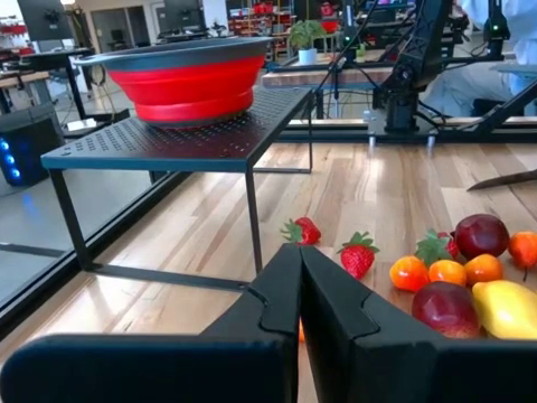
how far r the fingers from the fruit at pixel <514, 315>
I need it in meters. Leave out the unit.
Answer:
0.241
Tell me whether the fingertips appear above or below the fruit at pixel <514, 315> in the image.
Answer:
above
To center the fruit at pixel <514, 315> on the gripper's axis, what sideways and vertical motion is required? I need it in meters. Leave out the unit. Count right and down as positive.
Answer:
0.173, 0.112
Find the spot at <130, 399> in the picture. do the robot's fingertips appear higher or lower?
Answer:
higher
